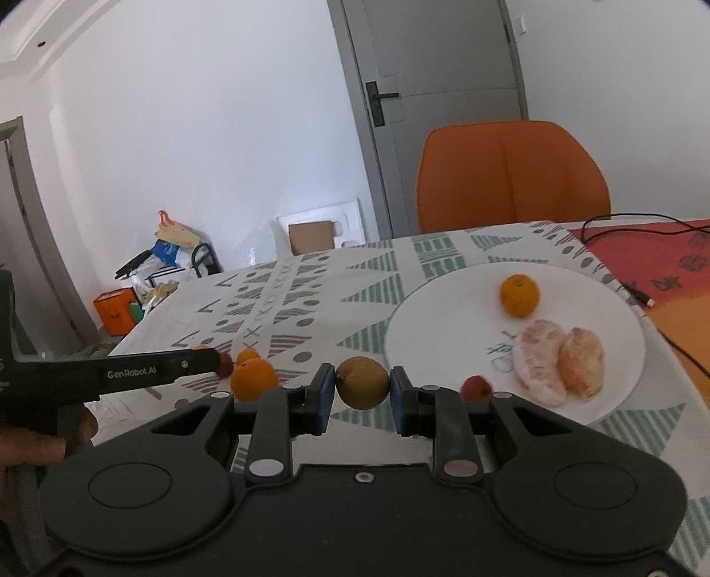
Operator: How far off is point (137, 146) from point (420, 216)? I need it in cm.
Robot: About 189.8 cm
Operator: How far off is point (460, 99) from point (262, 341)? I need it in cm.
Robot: About 154.2 cm
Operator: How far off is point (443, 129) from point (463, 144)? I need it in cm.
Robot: About 5.7 cm
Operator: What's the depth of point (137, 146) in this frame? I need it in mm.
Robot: About 1532 mm
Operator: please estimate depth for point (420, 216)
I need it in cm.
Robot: About 66.0 cm
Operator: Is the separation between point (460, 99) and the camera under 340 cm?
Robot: Yes
